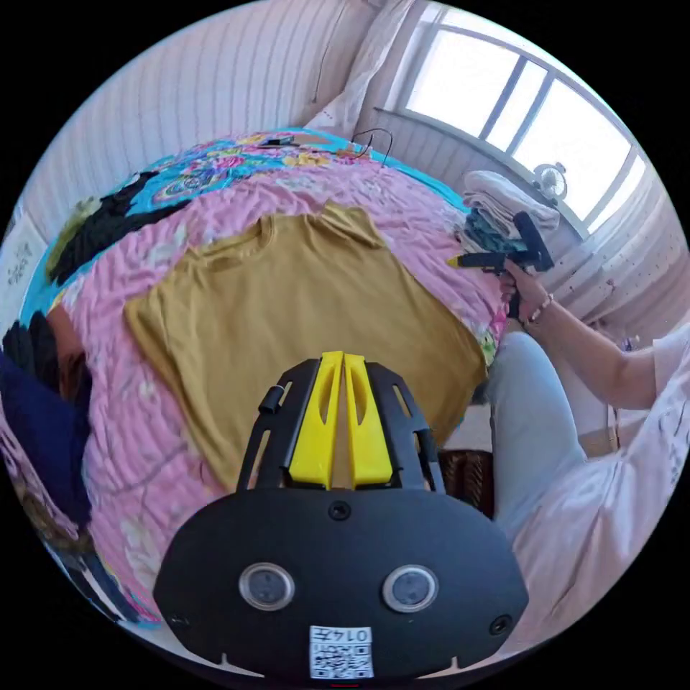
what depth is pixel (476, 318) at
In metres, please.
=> around 0.448 metres
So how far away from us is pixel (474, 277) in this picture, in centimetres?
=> around 51.7 centimetres
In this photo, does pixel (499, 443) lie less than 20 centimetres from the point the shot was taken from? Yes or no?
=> no
